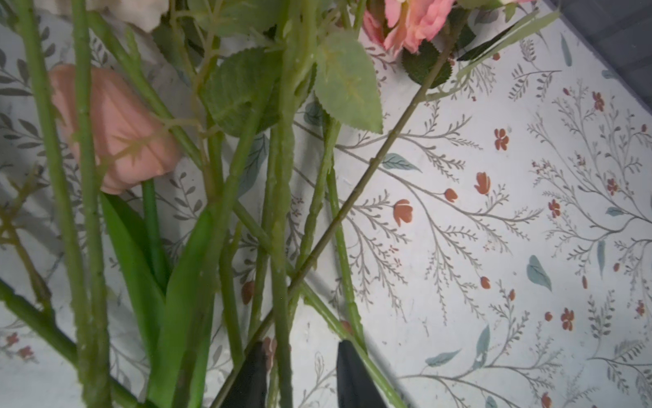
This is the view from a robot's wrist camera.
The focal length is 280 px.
Question: The spot at pixel column 582, row 355 vs the spot at pixel column 348, row 123: is the first one nearer the camera? Answer yes or no.
Answer: no

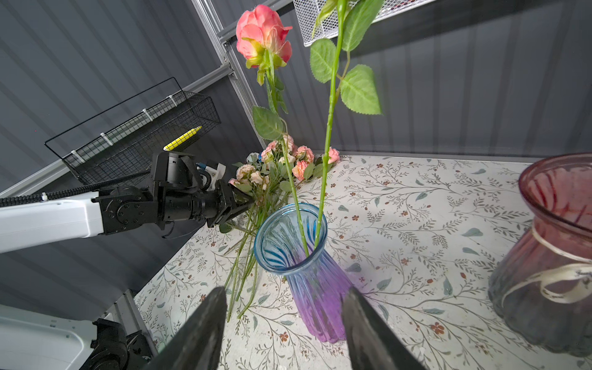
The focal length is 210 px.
Question: The spot at pixel column 457, row 320 vs the spot at pixel column 359, row 232: is the first one nearer the camera? Answer yes or no.
Answer: yes

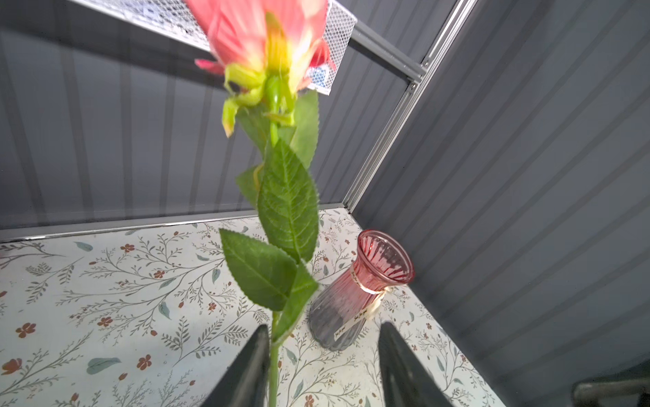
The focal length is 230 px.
Question: The spot at pixel column 468, row 272 vs the spot at pixel column 99, row 146: is the first one nearer the camera? Answer yes or no.
Answer: no

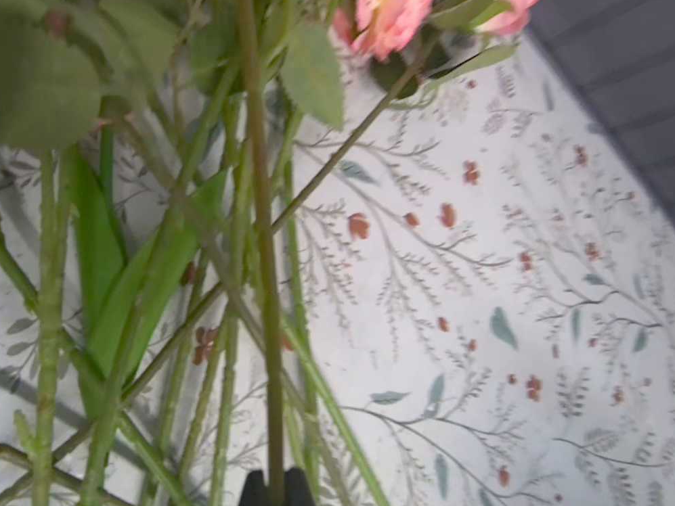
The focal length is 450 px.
Question: The spot at pixel column 372, row 57 vs the spot at pixel column 94, row 350: is the first one nearer the camera? Answer yes or no.
Answer: no

